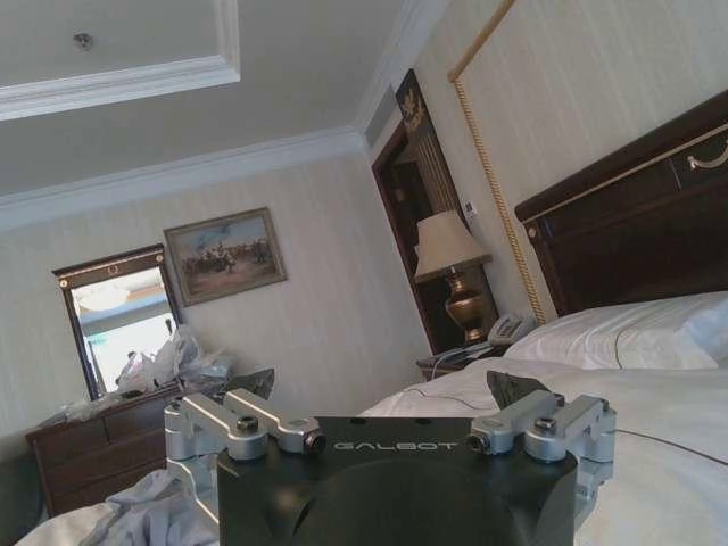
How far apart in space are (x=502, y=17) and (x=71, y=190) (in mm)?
3048

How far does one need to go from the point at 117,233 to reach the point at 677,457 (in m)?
3.52

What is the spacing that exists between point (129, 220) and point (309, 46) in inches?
72.58

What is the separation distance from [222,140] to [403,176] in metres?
1.45

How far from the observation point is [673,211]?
134.7cm

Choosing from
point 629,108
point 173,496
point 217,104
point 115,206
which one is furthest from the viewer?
point 115,206

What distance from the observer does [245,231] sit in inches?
136.38

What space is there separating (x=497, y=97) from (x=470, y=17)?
0.40 m

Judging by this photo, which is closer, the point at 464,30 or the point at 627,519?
the point at 627,519

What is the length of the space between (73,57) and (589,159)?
8.088 feet

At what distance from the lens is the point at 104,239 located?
3.23 metres

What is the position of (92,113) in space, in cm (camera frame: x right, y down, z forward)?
(-149.6, -91.8, 248.9)

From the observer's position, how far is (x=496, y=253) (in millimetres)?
2385

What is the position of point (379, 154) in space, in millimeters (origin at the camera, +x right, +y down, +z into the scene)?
(170, -960, 3514)

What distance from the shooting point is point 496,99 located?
204.8 centimetres

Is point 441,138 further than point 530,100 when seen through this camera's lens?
Yes

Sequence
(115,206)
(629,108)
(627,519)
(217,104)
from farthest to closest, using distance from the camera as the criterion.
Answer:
(115,206), (217,104), (629,108), (627,519)

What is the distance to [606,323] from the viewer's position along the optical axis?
4.480ft

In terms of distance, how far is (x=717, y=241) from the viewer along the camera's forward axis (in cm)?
125.7

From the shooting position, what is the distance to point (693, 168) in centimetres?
125.5

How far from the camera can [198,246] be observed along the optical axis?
11.038 feet

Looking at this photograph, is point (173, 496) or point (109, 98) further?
point (109, 98)

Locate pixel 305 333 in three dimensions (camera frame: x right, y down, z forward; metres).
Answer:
(-0.405, 0.451, 3.438)
